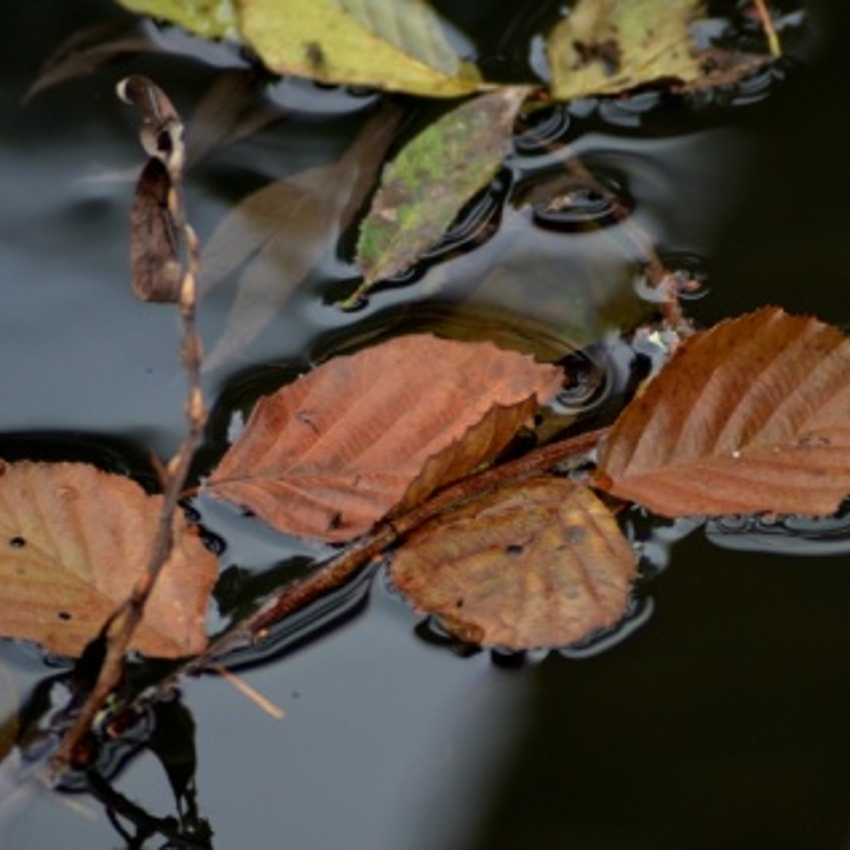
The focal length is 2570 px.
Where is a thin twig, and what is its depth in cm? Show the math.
Location: (172, 471)
Edge pixels: (65, 765), (172, 108)
Size in the image = sqrt((172 - 65)**2 + (765 - 108)**2) = 666 px
Actual size ~ 12.6 cm
Depth = focal length * actual size / size in the image = 2570 * 12.6 / 666 = 48.6 cm
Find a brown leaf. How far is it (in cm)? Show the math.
Location: (378, 431)
Edge pixels: (215, 495), (554, 367)
Size in the image = sqrt((554 - 215)**2 + (495 - 367)**2) = 362 px
Actual size ~ 7.5 cm
Depth = focal length * actual size / size in the image = 2570 * 7.5 / 362 = 53.2 cm
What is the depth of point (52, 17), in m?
0.612
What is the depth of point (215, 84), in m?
0.602
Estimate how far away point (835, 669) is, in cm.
50.9
